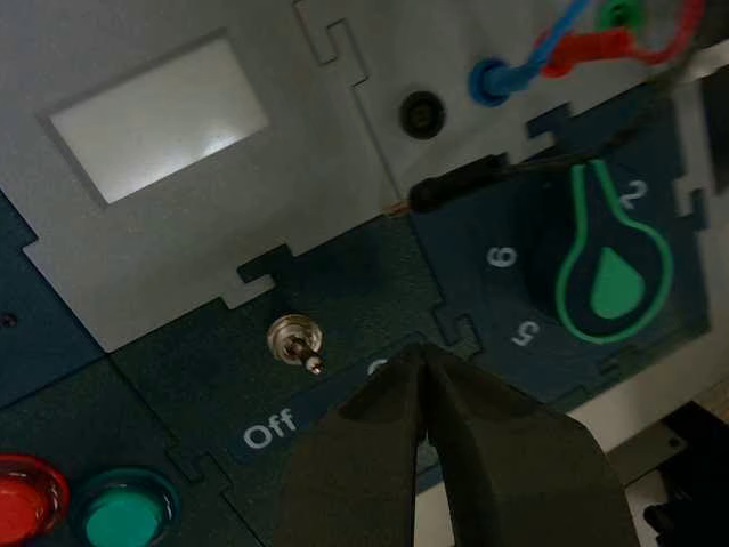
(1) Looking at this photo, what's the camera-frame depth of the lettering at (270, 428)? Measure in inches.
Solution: 7
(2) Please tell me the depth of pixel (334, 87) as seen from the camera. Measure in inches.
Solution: 5
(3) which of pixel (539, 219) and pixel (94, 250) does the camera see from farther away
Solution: pixel (539, 219)
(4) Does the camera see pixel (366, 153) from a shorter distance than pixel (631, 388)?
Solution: Yes.
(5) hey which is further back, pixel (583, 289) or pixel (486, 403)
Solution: pixel (583, 289)
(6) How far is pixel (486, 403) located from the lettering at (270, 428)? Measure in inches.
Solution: 4
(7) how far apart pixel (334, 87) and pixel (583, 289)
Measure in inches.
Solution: 4
